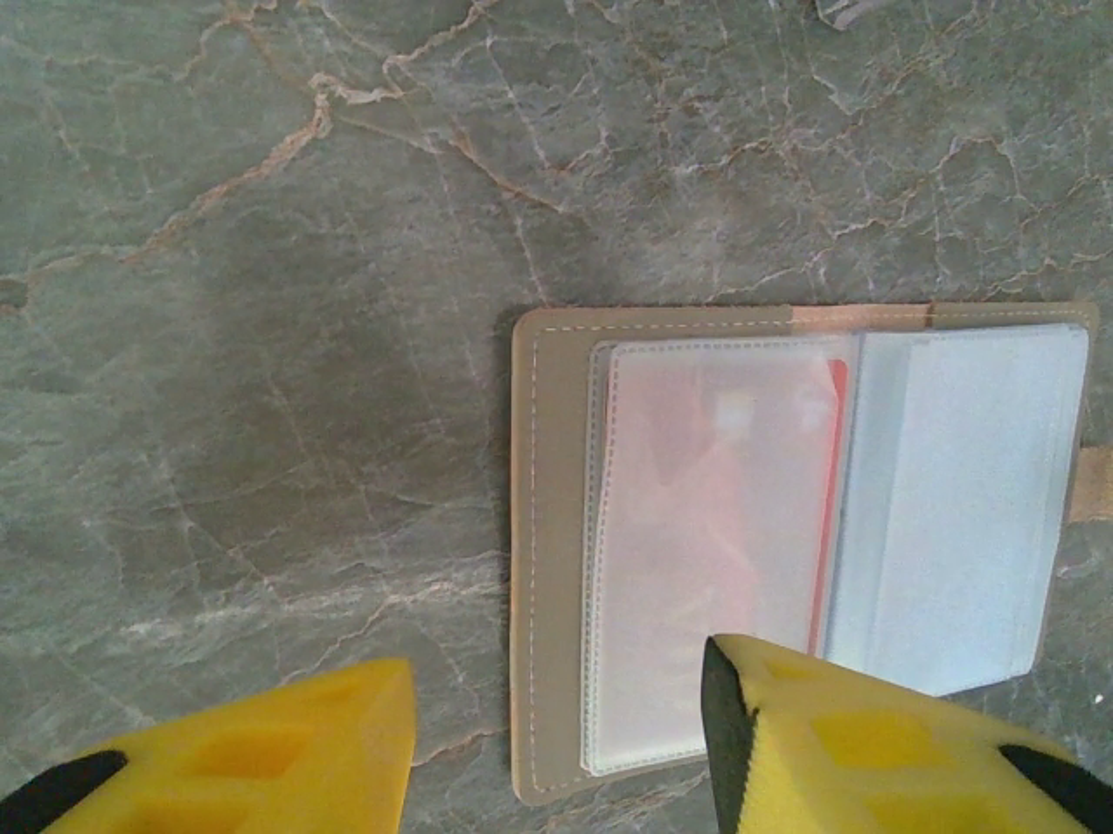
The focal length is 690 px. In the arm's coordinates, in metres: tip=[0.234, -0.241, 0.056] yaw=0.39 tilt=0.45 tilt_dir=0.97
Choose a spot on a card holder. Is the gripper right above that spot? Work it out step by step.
Card holder: at (557, 575)
Where the gripper would land: (471, 551)
Error right in the image ≈ 0.016 m
Error up in the image ≈ -0.006 m
Image right, in the arm's axes = (cos(yaw), sin(yaw)) = (cos(0.39), sin(0.39)) = (0.925, 0.380)
Image up, in the arm's axes = (-sin(yaw), cos(yaw)) = (-0.380, 0.925)
Move = error right × image right + error up × image up = 0.016 × (0.925, 0.380) + (-0.006) × (-0.380, 0.925) = (0.017, 0.001) m
Goal = tip + move = (0.234, -0.241) + (0.017, 0.001) = (0.251, -0.240) m
Length of the move = √(0.017² + 0.001²) = 0.017 m
Lined up (within 0.02 m)? 0.017 < 0.02, so yes
